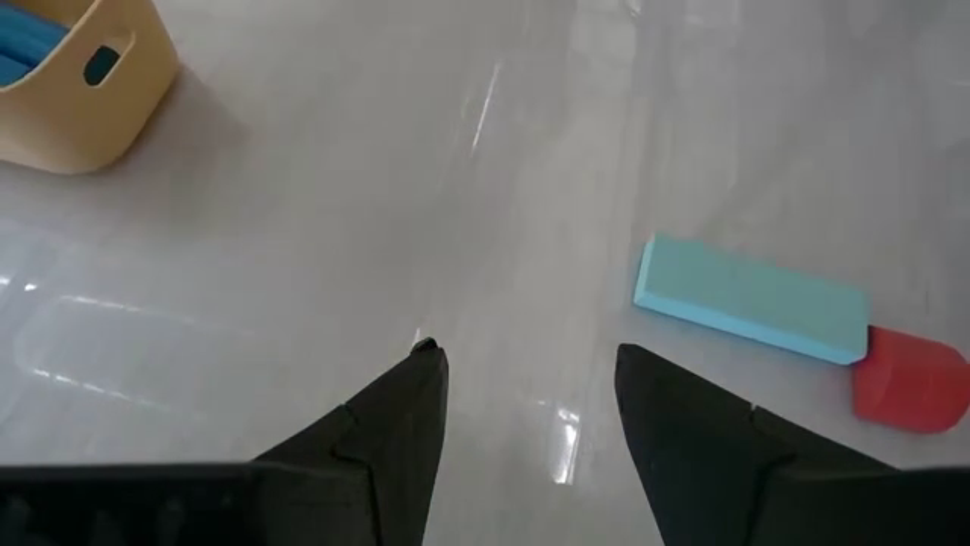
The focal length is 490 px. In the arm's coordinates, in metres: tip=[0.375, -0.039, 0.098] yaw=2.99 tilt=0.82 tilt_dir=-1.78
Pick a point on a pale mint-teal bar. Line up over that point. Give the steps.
Pale mint-teal bar: at (752, 298)
Going straight down, the gripper lands at: (503, 432)
Error right in the picture ≈ 0.101 m
Error up in the picture ≈ 0.050 m
Picture right, in the arm's axes = (cos(yaw), sin(yaw)) = (cos(2.99), sin(2.99)) = (-0.989, 0.151)
Picture up, in the arm's axes = (-sin(yaw), cos(yaw)) = (-0.151, -0.989)
Move = error right × picture right + error up × picture up = 0.101 × (-0.989, 0.151) + 0.050 × (-0.151, -0.989) = (-0.107, -0.034) m
Goal = tip + move = (0.375, -0.039) + (-0.107, -0.034) = (0.268, -0.073) m
Distance to move = √((-0.107)² + (-0.034)²) = 0.112 m
Lined up already (within 0.02 m)? 0.112 ≥ 0.02, so no
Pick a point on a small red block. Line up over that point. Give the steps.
Small red block: at (910, 378)
Going straight down, the gripper lands at: (503, 432)
Error right in the picture ≈ 0.152 m
Error up in the picture ≈ 0.016 m
Picture right, in the arm's axes = (cos(yaw), sin(yaw)) = (cos(2.99), sin(2.99)) = (-0.989, 0.151)
Picture up, in the arm's axes = (-sin(yaw), cos(yaw)) = (-0.151, -0.989)
Move = error right × picture right + error up × picture up = 0.152 × (-0.989, 0.151) + 0.016 × (-0.151, -0.989) = (-0.153, 0.007) m
Goal = tip + move = (0.375, -0.039) + (-0.153, 0.007) = (0.222, -0.032) m
Distance to move = √((-0.153)² + 0.007²) = 0.153 m
Lined up already (within 0.02 m)? 0.153 ≥ 0.02, so no
